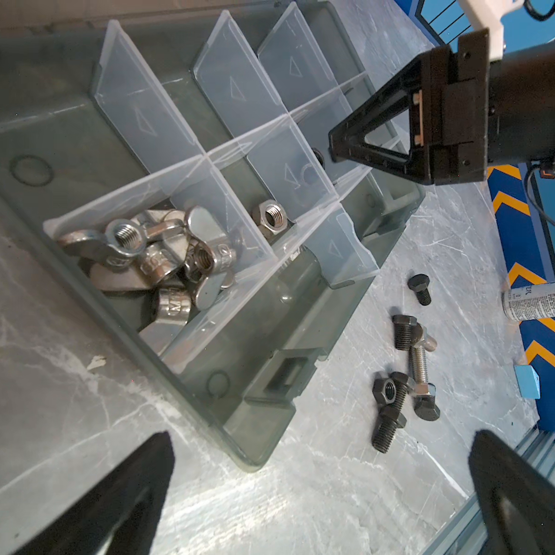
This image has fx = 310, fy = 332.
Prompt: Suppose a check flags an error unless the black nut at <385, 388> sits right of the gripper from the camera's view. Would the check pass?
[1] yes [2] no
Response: 1

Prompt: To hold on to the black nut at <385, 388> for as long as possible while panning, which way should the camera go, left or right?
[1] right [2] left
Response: 1

